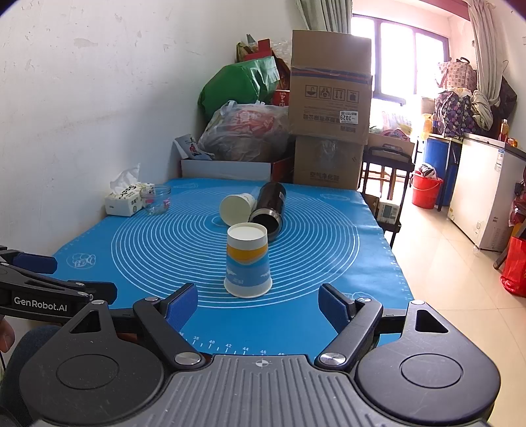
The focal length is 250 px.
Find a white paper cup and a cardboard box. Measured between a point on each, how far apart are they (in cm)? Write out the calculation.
White paper cup: at (236, 208), depth ≈ 49.0 cm
Cardboard box: at (331, 79), depth ≈ 60.9 cm
Difference across the image ≈ 48.0 cm
Depth difference = 60.9 - 49.0 = 11.9 cm
Straight-line distance = sqrt(difference across the image^2 + depth difference^2) = sqrt(48.0^2 + 11.9^2) = 49.5 cm
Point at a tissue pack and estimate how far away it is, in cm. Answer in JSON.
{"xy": [123, 203], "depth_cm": 52.9}
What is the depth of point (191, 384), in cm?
4.7
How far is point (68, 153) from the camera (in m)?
0.400
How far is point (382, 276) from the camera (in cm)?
35.9
